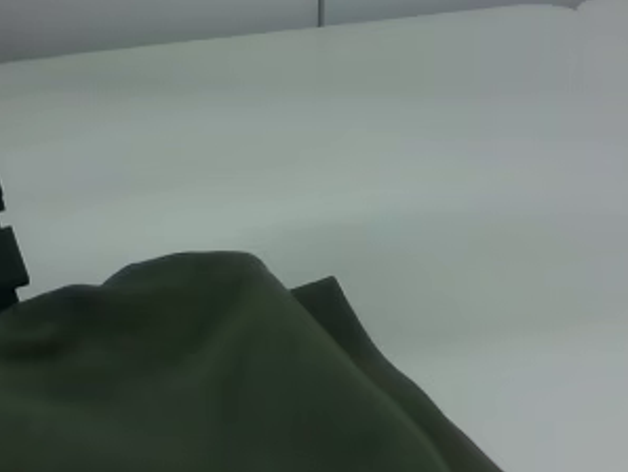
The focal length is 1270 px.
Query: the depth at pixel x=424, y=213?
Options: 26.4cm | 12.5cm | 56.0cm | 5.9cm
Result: 56.0cm
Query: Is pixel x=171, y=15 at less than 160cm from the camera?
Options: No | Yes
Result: Yes
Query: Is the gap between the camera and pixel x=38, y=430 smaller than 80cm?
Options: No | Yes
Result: Yes
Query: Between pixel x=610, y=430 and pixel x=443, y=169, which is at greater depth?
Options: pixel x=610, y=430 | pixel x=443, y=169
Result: pixel x=443, y=169
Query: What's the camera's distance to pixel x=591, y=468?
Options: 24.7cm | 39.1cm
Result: 39.1cm
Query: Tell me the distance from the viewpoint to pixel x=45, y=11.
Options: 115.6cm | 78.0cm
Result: 78.0cm
